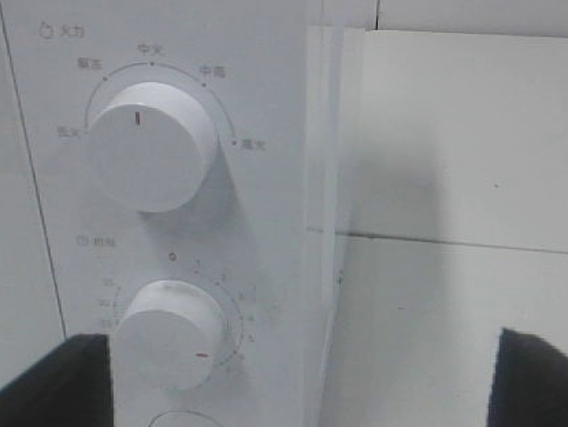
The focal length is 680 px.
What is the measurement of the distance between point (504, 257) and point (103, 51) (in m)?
0.37

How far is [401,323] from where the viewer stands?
431mm

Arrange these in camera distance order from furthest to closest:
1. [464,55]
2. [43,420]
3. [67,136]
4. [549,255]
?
1. [464,55]
2. [549,255]
3. [67,136]
4. [43,420]

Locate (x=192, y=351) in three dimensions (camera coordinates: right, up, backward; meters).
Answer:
(-0.032, -0.048, -0.240)

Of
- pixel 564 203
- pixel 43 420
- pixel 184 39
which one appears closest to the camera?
pixel 43 420

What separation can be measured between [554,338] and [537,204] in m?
0.18

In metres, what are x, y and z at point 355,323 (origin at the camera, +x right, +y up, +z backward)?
(0.045, -0.070, -0.430)

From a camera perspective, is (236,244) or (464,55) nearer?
(236,244)

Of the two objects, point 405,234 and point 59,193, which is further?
point 405,234

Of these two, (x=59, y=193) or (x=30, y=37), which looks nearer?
(x=30, y=37)

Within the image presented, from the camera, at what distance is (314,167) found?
0.782 feet

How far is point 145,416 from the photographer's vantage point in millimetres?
284

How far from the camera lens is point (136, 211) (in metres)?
0.24

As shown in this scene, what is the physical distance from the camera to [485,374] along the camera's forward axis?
1.284 feet

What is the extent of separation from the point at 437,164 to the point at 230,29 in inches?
18.25

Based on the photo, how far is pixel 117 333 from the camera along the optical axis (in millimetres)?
242

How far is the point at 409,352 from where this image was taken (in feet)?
1.34

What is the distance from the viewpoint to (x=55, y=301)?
0.26 metres

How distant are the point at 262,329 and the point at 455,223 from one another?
324mm

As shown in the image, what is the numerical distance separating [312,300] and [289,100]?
97mm

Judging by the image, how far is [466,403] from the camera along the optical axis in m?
0.37

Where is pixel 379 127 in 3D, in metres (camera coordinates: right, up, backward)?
(0.101, 0.090, -0.713)

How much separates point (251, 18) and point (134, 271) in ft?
0.34
